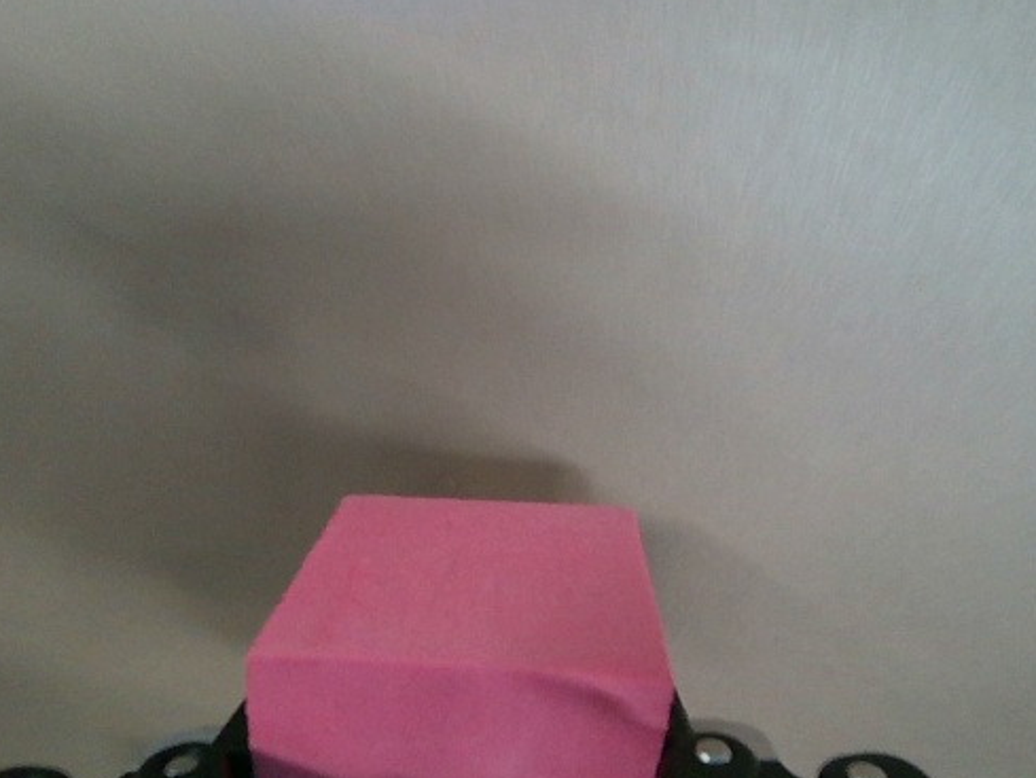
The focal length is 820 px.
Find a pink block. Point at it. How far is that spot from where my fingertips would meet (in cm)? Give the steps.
Where the fingertips would meet: pixel (470, 668), depth: about 16.4 cm
Pink block: pixel (460, 685), depth: about 10.8 cm
Ahead = object depth - fingertip depth = 10.8 - 16.4 = -5.6 cm
Right of the fingertips: about 0.2 cm
Down from the fingertips: about -1.8 cm
Distance = sqrt(ahead^2 + right^2 + down^2) = sqrt((-5.6)^2 + 0.2^2 + (-1.8)^2) = 5.9 cm
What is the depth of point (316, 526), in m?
0.20
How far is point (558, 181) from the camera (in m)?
0.18
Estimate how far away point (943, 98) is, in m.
0.17
